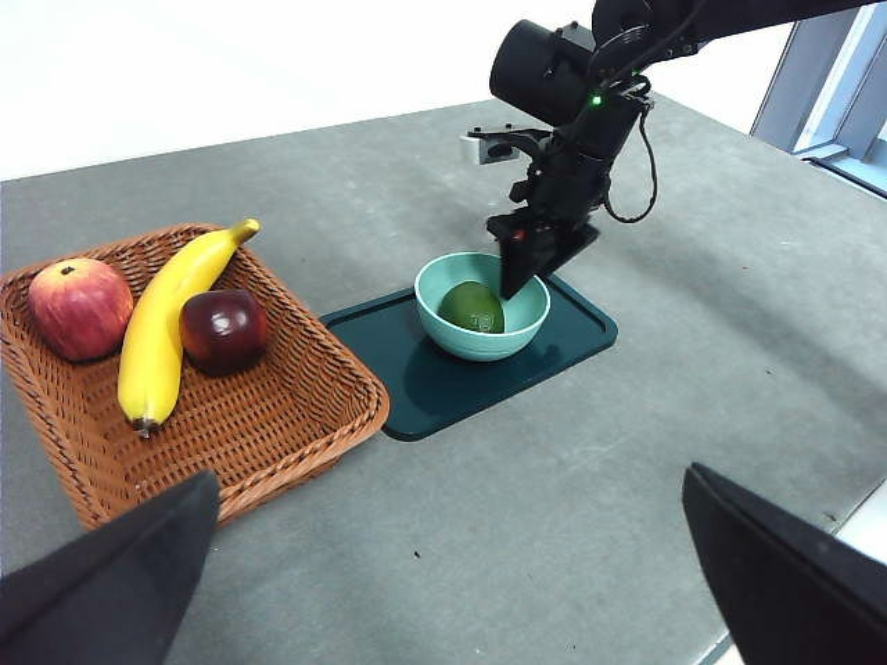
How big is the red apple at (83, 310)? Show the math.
Physical size ≈ 7.7 cm
Edge pixels: (65, 261), (101, 358)
Apparent size = sqrt((101 - 65)^2 + (358 - 261)^2) = 103 px
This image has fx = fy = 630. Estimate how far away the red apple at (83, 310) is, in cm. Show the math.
Depth = focal length * physical size / apparent size = 630 * 7.7 / 103 = 47.1 cm
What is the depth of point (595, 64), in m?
0.454
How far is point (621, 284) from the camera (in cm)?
69.6
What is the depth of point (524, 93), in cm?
48.0
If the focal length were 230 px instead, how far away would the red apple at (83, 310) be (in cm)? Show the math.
Depth = focal length * physical size / apparent size = 230 * 7.7 / 103 = 17.2 cm
